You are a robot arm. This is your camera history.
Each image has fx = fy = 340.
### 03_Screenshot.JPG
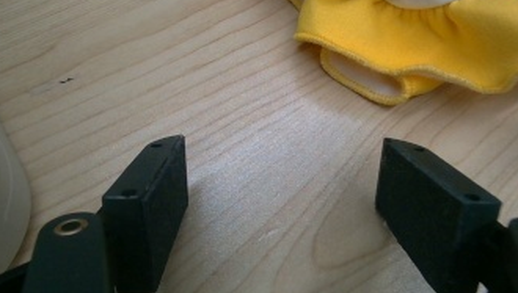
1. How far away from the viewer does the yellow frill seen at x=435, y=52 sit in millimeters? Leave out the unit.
120
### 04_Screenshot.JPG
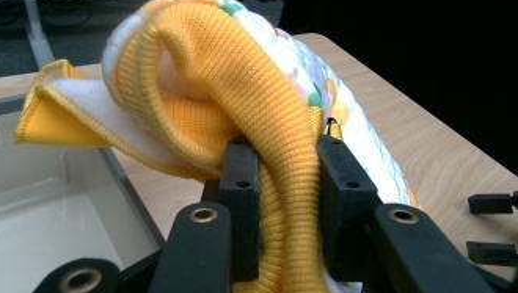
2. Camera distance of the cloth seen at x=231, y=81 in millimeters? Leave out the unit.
92
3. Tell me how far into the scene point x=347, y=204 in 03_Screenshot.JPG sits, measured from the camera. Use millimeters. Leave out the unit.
109
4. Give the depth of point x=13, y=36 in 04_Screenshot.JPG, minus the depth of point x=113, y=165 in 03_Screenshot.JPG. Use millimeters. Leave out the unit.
1315
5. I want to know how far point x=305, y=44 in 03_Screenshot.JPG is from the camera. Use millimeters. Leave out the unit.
141
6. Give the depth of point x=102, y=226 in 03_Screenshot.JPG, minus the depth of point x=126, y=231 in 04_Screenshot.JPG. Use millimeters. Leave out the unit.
-165
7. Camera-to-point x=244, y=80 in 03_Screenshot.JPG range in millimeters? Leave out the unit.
131
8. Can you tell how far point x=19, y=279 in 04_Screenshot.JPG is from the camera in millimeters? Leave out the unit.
229
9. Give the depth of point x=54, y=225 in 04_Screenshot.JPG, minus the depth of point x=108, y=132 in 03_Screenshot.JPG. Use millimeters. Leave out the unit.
144
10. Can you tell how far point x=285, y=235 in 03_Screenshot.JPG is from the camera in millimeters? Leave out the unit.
103
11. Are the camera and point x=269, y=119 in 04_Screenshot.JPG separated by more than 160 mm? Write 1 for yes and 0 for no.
0
